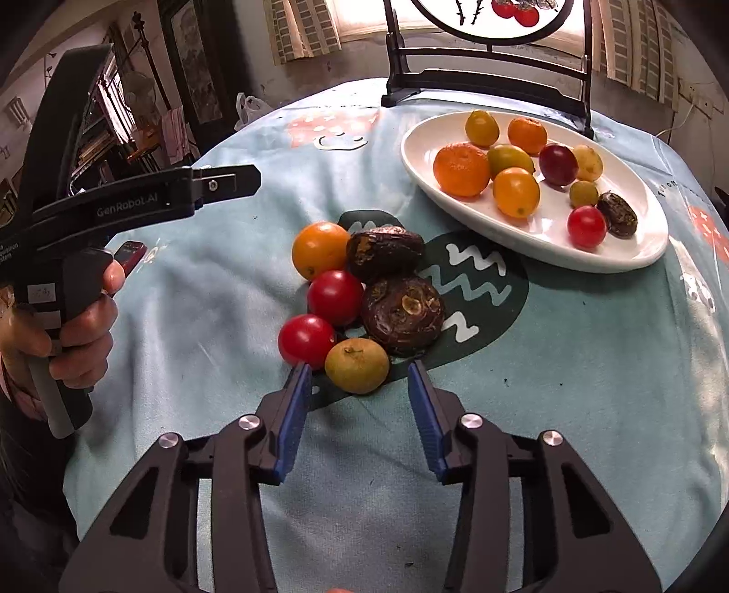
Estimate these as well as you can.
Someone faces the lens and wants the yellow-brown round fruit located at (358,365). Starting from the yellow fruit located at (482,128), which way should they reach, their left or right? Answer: right
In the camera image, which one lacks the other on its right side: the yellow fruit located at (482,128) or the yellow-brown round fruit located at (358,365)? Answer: the yellow fruit
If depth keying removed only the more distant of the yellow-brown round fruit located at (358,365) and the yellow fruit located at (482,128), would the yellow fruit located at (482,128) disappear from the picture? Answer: yes
